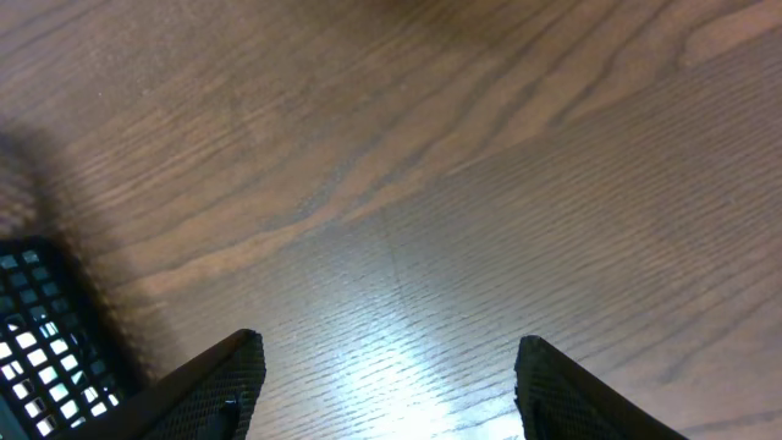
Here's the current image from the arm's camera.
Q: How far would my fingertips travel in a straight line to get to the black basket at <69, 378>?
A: about 25.6cm
